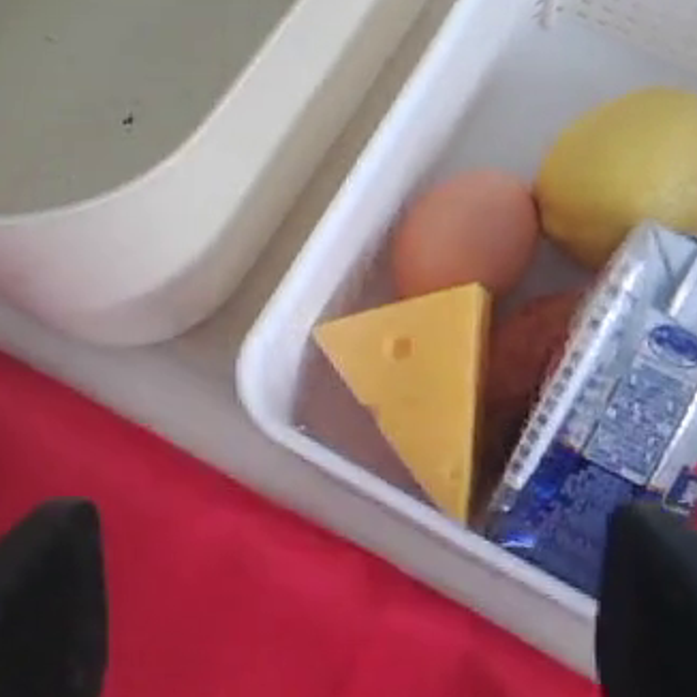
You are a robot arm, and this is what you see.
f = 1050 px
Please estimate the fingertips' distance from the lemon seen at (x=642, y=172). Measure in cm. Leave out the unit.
22.3
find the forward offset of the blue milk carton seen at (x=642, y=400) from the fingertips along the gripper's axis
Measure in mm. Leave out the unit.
146
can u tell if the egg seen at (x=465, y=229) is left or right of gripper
right
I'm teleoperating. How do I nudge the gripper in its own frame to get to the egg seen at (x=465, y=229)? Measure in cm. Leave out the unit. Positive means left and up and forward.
-3.7, -2.6, 21.2
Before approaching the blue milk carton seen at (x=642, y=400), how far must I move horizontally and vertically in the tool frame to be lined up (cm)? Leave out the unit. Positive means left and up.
-7.7, -5.2
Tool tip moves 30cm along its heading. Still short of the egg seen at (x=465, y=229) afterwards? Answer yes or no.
no
